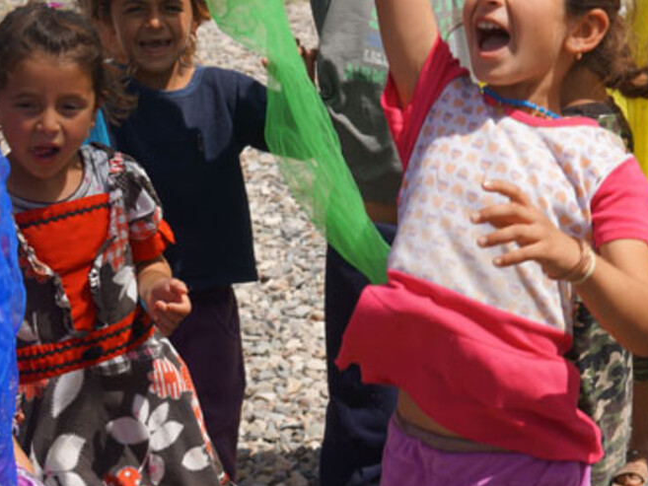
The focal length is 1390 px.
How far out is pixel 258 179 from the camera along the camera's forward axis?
8474 mm

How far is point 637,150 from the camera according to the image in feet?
10.7

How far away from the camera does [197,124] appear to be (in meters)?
3.70

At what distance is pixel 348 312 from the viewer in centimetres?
361

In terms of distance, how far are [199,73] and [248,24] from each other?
0.29 metres

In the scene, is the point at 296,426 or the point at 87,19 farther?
the point at 296,426

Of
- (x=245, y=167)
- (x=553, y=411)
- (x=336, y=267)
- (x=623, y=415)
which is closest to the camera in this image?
(x=553, y=411)

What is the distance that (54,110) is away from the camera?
3.14 meters

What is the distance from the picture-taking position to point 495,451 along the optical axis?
2.44 m

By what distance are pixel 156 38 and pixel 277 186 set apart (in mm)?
4647

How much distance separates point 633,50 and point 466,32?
605 millimetres

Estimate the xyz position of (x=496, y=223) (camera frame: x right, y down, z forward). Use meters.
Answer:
(0.26, -0.03, 2.11)

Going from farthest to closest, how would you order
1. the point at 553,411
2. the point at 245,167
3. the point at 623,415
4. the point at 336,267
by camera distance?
1. the point at 245,167
2. the point at 336,267
3. the point at 623,415
4. the point at 553,411

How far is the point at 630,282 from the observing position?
7.51ft

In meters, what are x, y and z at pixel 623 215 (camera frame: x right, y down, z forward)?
(0.52, -0.05, 2.39)

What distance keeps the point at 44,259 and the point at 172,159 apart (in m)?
0.68

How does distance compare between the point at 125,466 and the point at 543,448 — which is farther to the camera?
the point at 125,466

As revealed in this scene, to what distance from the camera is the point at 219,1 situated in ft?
11.7

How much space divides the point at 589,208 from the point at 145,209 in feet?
3.93

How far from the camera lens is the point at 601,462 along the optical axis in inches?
114

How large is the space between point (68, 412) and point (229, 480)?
0.50 m

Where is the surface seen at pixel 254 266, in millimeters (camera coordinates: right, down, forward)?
(-186, 64, 3839)

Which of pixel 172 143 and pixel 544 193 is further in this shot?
pixel 172 143
